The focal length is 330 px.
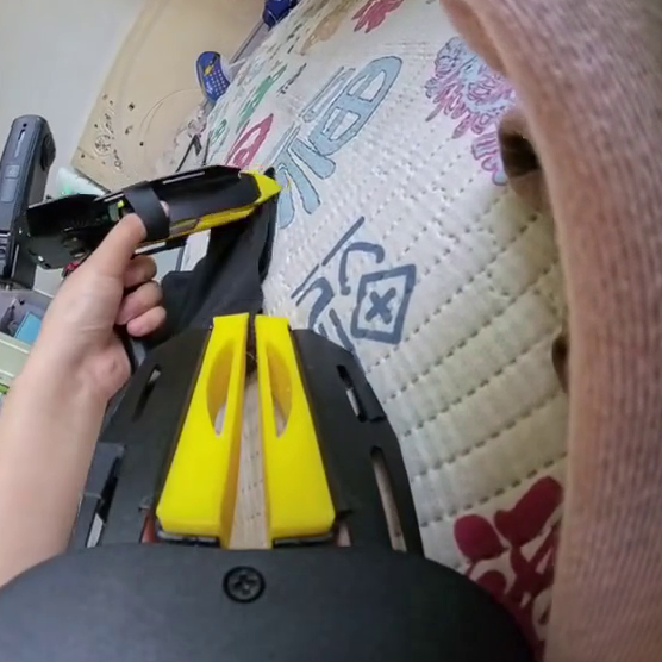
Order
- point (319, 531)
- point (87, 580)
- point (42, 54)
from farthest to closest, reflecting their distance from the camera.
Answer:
point (42, 54), point (319, 531), point (87, 580)

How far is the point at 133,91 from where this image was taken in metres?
1.82

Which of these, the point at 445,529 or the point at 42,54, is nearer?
the point at 445,529

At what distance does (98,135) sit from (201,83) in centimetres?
96.8

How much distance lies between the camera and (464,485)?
0.13 meters

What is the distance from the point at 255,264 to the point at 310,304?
0.10 meters

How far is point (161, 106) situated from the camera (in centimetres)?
195.2

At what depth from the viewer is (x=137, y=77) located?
5.766ft

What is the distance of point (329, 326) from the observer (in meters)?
0.23

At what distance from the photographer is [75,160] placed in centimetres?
202.4

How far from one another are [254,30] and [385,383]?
2.65 metres

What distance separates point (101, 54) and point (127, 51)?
0.22 meters

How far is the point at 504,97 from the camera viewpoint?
0.576ft

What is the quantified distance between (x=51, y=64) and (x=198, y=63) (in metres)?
1.22

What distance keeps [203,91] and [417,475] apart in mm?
2691

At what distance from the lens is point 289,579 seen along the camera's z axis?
0.05 m

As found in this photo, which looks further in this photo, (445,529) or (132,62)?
(132,62)

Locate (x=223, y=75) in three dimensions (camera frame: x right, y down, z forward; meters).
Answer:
(-0.629, -1.753, 1.816)

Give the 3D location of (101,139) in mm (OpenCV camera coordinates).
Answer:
(-1743, -1569, 1986)

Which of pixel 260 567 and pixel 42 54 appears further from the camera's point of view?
pixel 42 54

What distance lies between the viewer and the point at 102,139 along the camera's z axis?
1.99 m

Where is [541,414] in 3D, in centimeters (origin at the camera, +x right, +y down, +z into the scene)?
(7.9, 3.0, 11.2)

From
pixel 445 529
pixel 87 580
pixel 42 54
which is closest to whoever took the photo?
pixel 87 580
